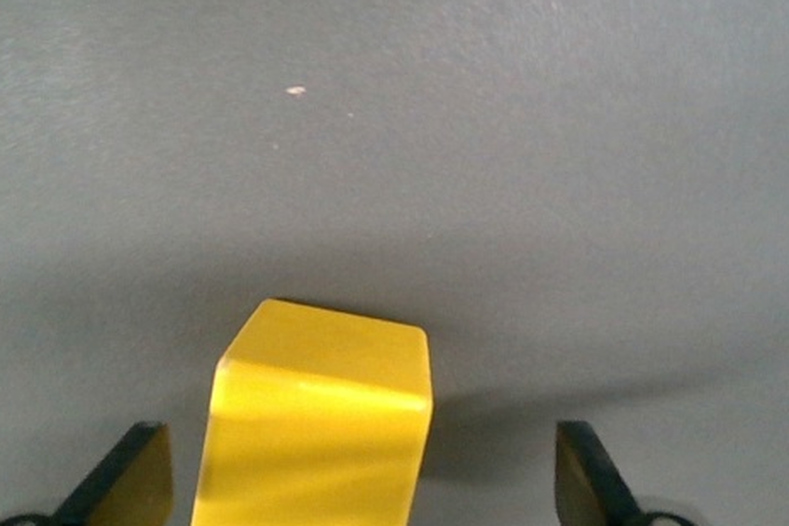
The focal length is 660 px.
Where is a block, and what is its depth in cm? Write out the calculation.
Pixel: (316, 440)
Edge pixels: (207, 422), (422, 460)
Span in the image = sqrt((422 - 207)**2 + (460 - 422)**2) = 218 px
True span ~ 4.7 cm
Distance from the camera = focal length * true span / span in the image = 660 * 4.7 / 218 = 14.2 cm
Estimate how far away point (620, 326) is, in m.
0.19
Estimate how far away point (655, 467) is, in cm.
19.8
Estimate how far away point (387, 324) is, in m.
0.19
